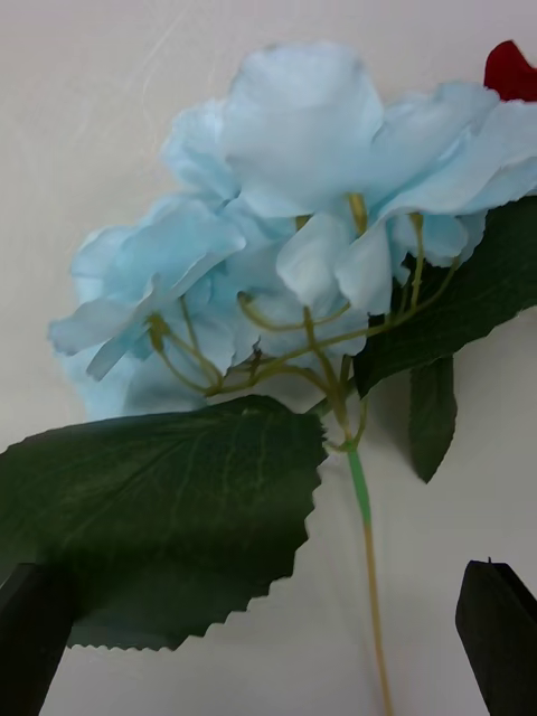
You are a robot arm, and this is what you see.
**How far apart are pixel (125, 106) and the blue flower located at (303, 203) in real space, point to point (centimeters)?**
12.0cm.

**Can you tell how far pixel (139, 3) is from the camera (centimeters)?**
18.3cm.

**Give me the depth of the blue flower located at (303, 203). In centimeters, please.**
10.8cm.

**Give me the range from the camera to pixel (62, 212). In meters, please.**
0.181m.

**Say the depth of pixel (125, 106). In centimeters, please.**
18.2cm.

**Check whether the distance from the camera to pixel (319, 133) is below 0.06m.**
No.

